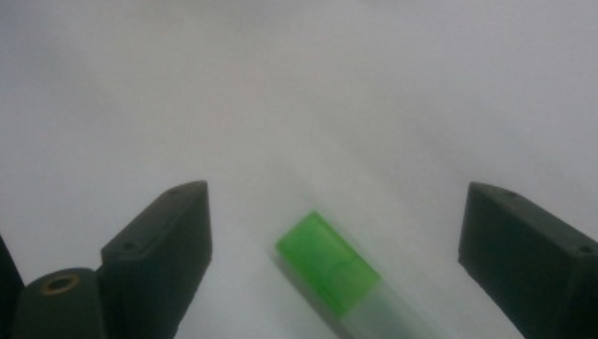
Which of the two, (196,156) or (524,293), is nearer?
(524,293)

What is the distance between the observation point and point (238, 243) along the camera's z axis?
16.2 cm

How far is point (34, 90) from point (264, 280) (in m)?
0.174

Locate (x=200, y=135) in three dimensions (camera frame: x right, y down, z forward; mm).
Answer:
(-53, -18, 188)

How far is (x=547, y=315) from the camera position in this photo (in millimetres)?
69

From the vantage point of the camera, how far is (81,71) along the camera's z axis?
0.683 feet

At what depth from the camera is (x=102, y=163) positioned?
0.596ft

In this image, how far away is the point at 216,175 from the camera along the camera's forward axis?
17.7 cm

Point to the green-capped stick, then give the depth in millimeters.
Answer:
(336,278), 138 millimeters

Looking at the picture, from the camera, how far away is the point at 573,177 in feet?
0.562

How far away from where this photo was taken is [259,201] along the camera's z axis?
17.1 cm

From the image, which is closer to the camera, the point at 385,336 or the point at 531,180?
the point at 385,336

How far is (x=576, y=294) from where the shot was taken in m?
0.064

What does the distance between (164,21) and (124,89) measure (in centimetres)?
5.5

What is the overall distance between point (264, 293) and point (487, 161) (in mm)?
128

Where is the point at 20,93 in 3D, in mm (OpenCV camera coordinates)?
(-160, -43, 202)

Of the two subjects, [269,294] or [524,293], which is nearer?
[524,293]

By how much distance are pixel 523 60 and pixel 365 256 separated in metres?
0.154
